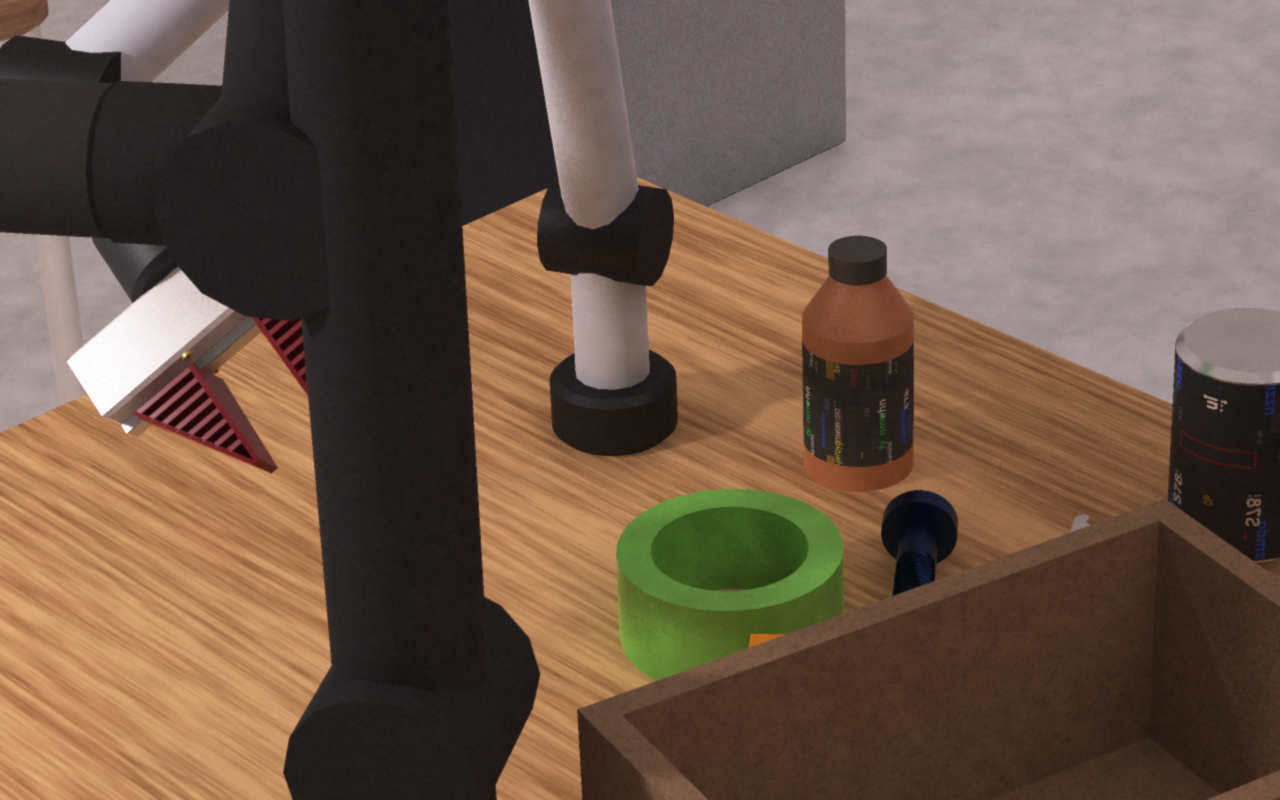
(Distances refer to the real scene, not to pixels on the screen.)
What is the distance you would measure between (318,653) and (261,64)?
1.625ft

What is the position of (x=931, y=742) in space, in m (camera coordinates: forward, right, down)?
(1.456, 0.127, 0.150)

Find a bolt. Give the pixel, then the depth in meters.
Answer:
[918,536], 1.637 meters

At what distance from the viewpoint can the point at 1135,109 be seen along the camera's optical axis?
3.575m

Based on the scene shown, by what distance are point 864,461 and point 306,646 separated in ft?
1.011

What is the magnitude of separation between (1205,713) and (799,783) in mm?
193

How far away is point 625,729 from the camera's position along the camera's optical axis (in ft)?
4.420

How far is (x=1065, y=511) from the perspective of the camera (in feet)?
5.598

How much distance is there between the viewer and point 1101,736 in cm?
151.1

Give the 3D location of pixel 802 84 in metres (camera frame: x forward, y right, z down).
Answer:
(3.444, 0.168, -0.326)

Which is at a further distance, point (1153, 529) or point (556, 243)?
point (556, 243)

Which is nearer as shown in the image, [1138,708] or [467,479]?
[467,479]

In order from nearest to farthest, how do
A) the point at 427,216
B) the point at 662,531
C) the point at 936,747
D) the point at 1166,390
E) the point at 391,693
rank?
the point at 427,216 → the point at 391,693 → the point at 936,747 → the point at 662,531 → the point at 1166,390

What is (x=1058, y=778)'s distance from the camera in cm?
150.3

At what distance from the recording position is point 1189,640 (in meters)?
1.475

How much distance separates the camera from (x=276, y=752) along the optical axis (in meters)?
1.548

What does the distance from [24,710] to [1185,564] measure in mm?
552

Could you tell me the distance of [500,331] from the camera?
1.896 m
